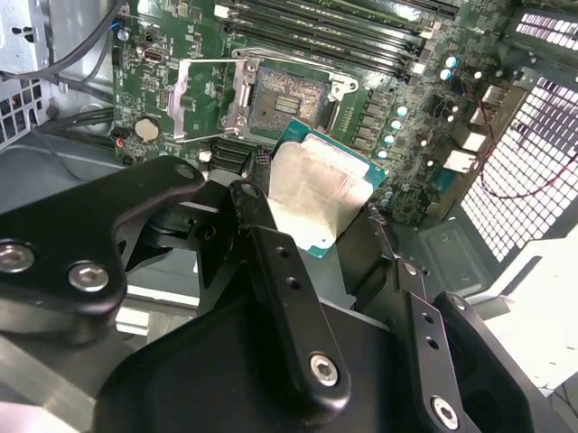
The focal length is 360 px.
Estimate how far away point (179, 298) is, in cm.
22.0
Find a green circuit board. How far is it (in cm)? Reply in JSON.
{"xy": [392, 47], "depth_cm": 26.8}
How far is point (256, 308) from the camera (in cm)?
7.7
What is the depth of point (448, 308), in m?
0.107
